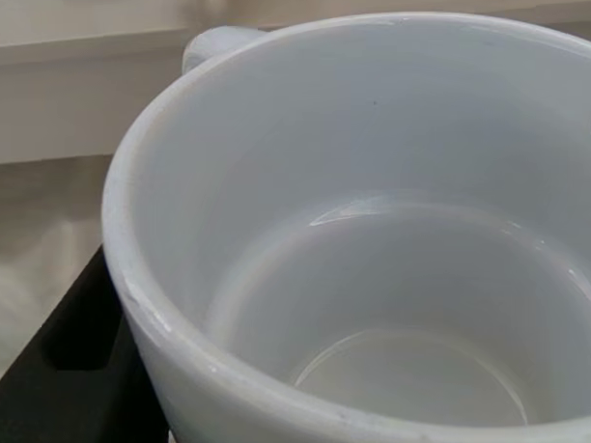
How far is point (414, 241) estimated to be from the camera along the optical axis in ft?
0.427

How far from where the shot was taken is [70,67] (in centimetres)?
47.0

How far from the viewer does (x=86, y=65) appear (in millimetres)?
468

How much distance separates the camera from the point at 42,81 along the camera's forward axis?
480 millimetres

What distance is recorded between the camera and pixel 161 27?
44.5 cm

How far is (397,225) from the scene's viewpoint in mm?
130
